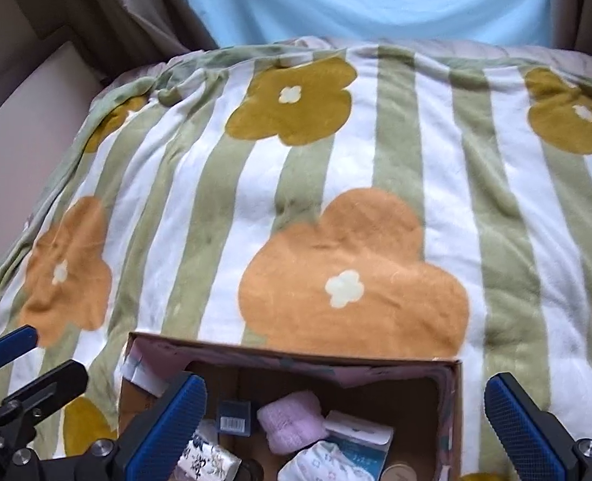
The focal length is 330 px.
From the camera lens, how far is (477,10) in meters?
0.655

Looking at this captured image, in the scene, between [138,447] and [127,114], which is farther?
[127,114]

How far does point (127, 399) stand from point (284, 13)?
109.2cm

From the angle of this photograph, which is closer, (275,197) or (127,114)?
(275,197)

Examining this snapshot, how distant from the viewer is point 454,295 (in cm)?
31.9

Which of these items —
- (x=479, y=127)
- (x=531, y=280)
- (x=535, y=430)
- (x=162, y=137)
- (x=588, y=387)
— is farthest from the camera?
(x=162, y=137)

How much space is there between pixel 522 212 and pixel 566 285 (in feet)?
0.365

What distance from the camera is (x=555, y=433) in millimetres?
56

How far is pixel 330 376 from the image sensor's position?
10.75 inches

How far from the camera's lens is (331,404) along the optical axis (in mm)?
297

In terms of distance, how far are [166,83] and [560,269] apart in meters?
0.877

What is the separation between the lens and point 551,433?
56 mm

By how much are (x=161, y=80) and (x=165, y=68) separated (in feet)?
0.174

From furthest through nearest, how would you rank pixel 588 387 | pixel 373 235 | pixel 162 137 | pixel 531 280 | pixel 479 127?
1. pixel 162 137
2. pixel 479 127
3. pixel 373 235
4. pixel 531 280
5. pixel 588 387

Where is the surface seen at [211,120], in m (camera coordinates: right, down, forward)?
(-0.173, -0.240, 0.623)

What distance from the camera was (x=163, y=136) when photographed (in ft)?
1.925

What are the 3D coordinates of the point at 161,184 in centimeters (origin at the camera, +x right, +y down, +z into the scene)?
(-23.1, -10.0, 53.3)

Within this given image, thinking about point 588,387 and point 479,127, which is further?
point 479,127

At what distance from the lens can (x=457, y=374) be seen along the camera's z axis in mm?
201

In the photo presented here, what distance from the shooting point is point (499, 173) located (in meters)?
0.391

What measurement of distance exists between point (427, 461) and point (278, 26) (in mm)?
1179

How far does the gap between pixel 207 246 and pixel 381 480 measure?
0.371 metres

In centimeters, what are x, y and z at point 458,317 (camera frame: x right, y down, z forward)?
(16.5, 7.7, 30.4)
